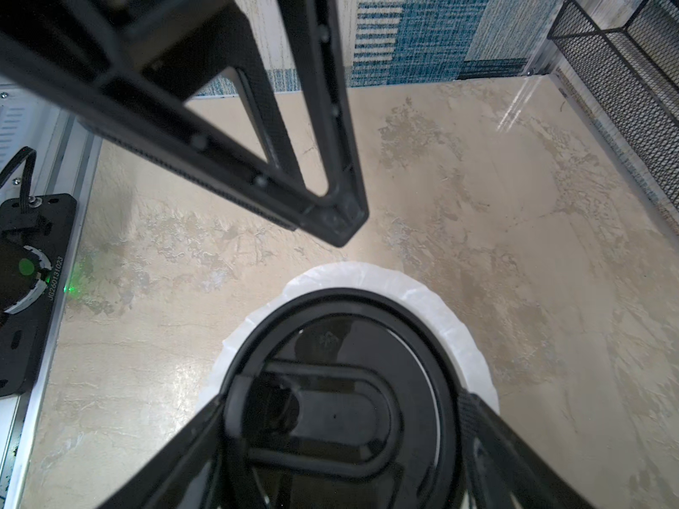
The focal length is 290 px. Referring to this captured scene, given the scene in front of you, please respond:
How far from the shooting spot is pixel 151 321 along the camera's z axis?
0.288 metres

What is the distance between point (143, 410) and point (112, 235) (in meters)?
0.182

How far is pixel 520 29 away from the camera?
1.590 feet

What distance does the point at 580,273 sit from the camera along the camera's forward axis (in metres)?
0.330

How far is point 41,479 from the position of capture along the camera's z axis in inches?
9.18

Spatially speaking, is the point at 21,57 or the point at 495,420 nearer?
the point at 21,57

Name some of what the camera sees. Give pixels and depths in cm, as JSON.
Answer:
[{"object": "leak-proof paper", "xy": [353, 275], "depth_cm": 13.1}, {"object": "black lid", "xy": [341, 343], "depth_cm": 10.5}]

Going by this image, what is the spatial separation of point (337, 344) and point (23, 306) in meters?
0.343

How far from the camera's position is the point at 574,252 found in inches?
13.46

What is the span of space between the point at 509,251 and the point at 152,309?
15.65 inches

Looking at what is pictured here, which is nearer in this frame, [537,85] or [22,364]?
[22,364]

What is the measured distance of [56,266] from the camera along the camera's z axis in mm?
302

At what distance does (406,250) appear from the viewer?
0.334m

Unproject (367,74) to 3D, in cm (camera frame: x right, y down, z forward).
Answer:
(5.1, -30.0, 50.8)

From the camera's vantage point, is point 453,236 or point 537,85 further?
point 537,85

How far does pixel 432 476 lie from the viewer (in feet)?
0.295

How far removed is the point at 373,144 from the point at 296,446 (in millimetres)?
378

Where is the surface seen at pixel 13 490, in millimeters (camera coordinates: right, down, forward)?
(-252, 171, 230)
